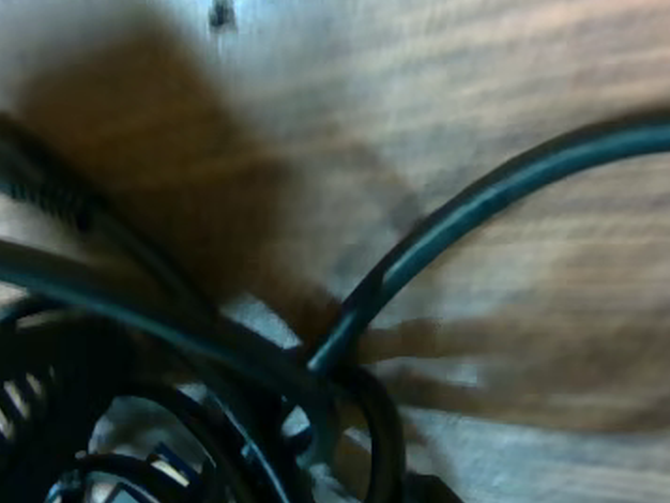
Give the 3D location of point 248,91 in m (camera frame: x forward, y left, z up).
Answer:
(0.106, 0.015, 0.028)

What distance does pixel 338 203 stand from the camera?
106 millimetres

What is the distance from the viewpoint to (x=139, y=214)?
13.0 centimetres

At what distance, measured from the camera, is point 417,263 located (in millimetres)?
99

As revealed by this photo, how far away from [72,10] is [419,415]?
102 mm

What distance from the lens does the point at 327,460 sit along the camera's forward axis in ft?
0.387

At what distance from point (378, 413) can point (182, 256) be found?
0.171 ft

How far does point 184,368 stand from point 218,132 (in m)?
0.056

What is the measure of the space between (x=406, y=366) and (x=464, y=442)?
1.8cm

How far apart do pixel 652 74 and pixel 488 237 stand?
0.031 m

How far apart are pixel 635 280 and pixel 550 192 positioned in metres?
0.018

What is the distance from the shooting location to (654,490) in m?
0.099

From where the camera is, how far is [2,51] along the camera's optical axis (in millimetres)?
130

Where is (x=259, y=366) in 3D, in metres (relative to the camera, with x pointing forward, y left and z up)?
(0.105, 0.013, -0.020)

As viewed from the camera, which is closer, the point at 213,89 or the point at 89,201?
the point at 213,89

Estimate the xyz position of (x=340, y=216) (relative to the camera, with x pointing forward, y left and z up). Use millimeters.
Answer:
(107, -1, 6)

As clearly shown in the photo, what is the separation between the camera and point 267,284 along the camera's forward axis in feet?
0.395

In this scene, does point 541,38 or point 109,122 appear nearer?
point 541,38

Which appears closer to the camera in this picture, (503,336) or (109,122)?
(503,336)

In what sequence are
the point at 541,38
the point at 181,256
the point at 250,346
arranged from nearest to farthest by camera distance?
the point at 541,38
the point at 250,346
the point at 181,256

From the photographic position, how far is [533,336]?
0.325ft

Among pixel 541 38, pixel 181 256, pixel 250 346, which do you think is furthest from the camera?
pixel 181 256

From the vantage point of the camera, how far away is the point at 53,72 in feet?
0.413
